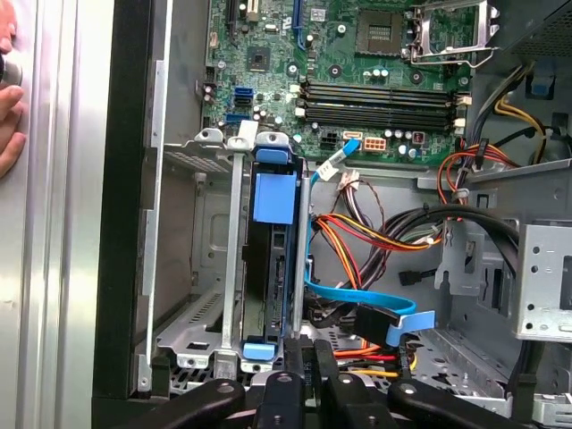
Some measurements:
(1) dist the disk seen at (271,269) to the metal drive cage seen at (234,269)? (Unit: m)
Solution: Roughly 0.020 metres in a straight line.
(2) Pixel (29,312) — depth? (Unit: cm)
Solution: About 35.4 centimetres from the camera.
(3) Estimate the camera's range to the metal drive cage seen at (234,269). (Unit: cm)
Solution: Roughly 19.3 centimetres.
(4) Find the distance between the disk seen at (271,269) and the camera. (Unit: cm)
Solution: Maybe 19.5 centimetres.
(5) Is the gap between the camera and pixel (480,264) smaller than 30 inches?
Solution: Yes
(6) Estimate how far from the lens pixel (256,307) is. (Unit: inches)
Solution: Maybe 7.7 inches.
